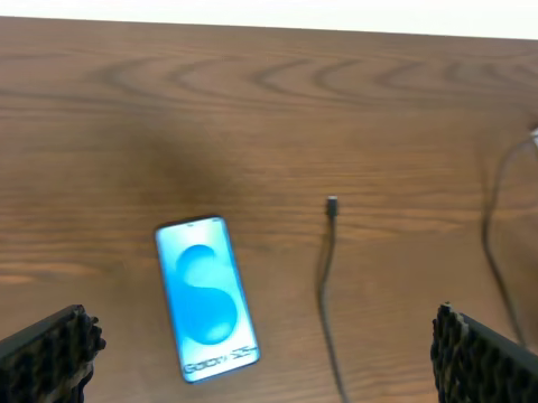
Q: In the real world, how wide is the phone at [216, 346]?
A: I'd say 7.3 cm.
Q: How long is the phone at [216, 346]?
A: About 15.7 cm, I think.
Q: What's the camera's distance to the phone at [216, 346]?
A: About 34.9 cm from the camera.
